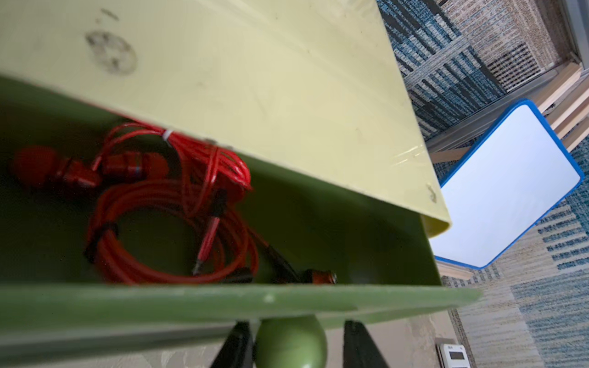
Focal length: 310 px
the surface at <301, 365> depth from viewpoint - 8 cm.
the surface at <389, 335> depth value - 44 cm.
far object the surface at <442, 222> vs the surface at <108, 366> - The surface at <108, 366>.
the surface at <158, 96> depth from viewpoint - 7 cm.
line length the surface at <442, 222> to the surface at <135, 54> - 16 cm.
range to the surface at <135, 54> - 7 cm.
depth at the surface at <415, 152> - 16 cm.
